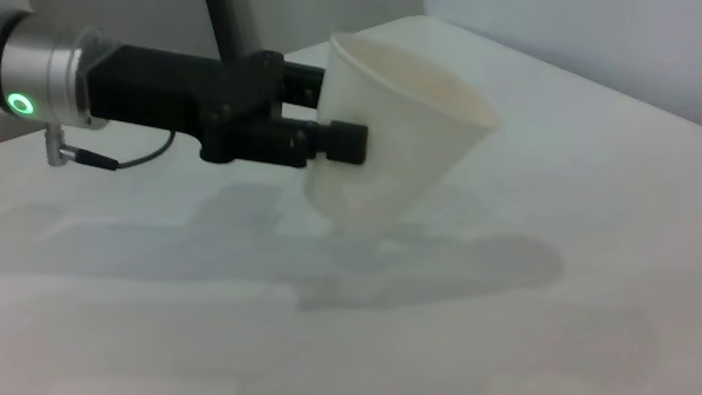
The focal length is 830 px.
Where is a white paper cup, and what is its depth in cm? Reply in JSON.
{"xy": [424, 118], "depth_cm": 39.0}
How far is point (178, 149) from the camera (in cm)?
68.8
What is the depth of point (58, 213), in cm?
62.0
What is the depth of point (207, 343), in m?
0.46
